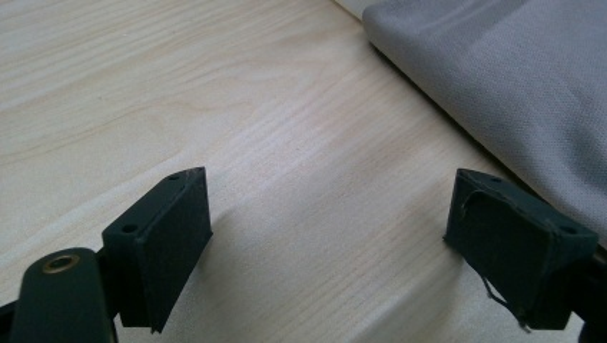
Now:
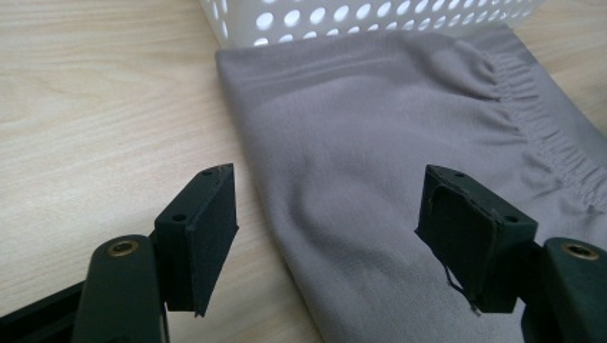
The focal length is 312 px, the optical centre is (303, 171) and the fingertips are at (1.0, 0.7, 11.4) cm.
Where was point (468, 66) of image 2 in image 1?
out of view
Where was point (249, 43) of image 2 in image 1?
out of view
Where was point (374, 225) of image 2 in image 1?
out of view
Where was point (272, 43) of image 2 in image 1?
out of view
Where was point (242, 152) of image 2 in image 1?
[440, 120]
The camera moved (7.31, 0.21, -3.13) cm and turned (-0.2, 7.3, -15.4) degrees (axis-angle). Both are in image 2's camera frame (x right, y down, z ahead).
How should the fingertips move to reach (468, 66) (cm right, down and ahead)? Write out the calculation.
Match in image 1: out of view, so can't triangulate
Depth: about 21.2 cm
Right of the camera = (x - centre x) * depth / focal length = (468 - 303) * 21.2 / 312 = 11.2 cm
Down from the camera = (y - centre y) * depth / focal length = (66 - 171) * 21.2 / 312 = -7.1 cm
Offset = (right, down, depth) - fingertips = (11.2, -7.1, 21.2) - (1.0, 0.7, 11.4) = (10.2, -7.8, 9.8) cm
Would the fingertips close on that exact spot? no
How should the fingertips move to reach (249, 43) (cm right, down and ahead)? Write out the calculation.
Match in image 1: out of view, so can't triangulate
Depth: about 16.0 cm
Right of the camera = (x - centre x) * depth / focal length = (249 - 303) * 16.0 / 312 = -2.8 cm
Down from the camera = (y - centre y) * depth / focal length = (43 - 171) * 16.0 / 312 = -6.6 cm
Offset = (right, down, depth) - fingertips = (-2.8, -6.6, 16.0) - (1.0, 0.7, 11.4) = (-3.8, -7.3, 4.6) cm
Would the fingertips close on that exact spot? no
